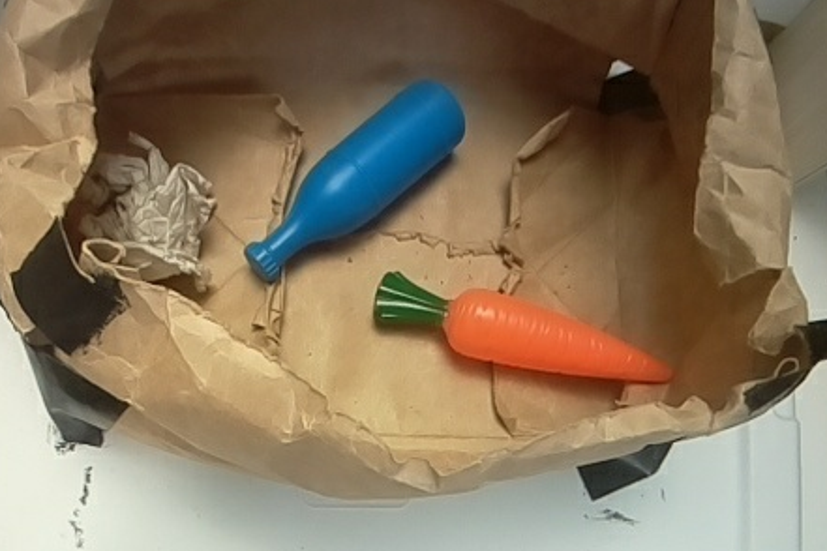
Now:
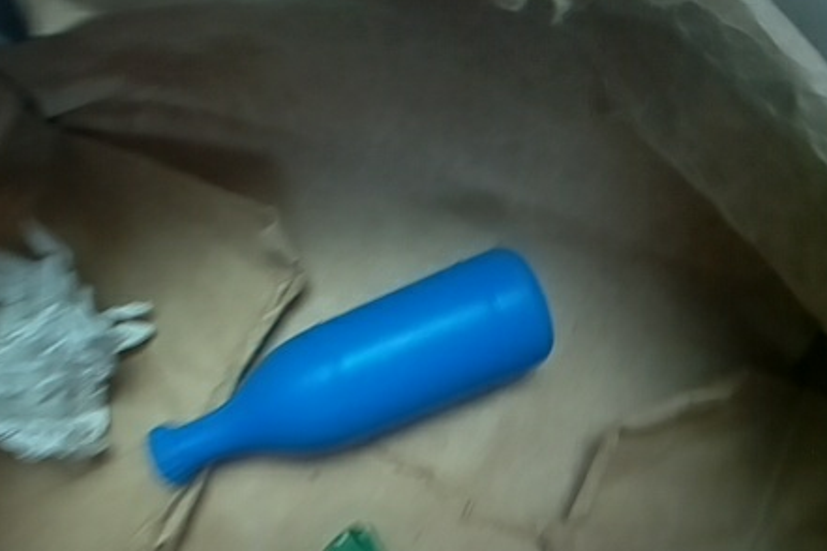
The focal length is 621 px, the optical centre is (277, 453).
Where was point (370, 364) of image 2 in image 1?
[370, 157]
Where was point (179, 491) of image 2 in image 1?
[271, 288]
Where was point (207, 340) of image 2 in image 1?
[253, 196]
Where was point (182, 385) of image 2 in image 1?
[247, 227]
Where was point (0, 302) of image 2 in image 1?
[131, 184]
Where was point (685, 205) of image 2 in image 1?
[505, 31]
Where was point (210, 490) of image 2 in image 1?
[288, 286]
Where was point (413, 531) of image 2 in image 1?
[422, 272]
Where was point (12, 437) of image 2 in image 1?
[169, 259]
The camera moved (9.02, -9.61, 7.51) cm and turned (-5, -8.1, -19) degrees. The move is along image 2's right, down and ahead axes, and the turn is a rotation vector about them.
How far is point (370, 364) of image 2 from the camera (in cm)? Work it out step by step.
In image 1: (370, 157)
Lens distortion: small
With the camera's turn undone = (370, 157) rotated by (5, 8.1, 19) degrees = (578, 140)
Shift in y = 140 - 364 = -224 px
Pixels from centre = 140 - 453 = -313 px
Depth = (focal length · move down - pixels from centre · move ahead) / shift = (621 · (-9.61) - (-313) · 7.51) / (-224) = (-5967.81 - (-2350.63)) / (-224) = -3617.18 / (-224) = 16.1 cm
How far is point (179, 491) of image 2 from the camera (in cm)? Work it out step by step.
In image 1: (271, 288)
Lens distortion: small
With the camera's turn undone = (271, 288) rotated by (5, 8.1, 19) degrees = (425, 249)
Shift in x = 425 - 179 = 246 px
Pixels from centre = 425 - 277 = 148 px
Depth = (focal length · move right - pixels from centre · move ahead) / shift = (621 · 9.02 - 148 · 7.51) / 246 = (5601.42 - 1111.48) / 246 = 4489.94 / 246 = 18.3 cm
